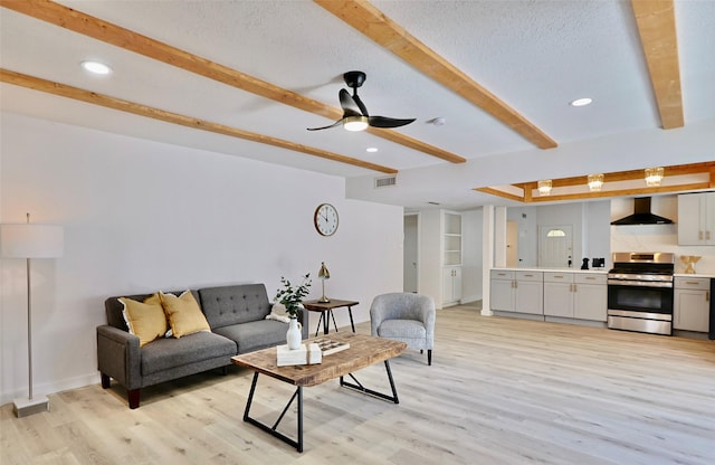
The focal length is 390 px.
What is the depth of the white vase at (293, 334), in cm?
295.5
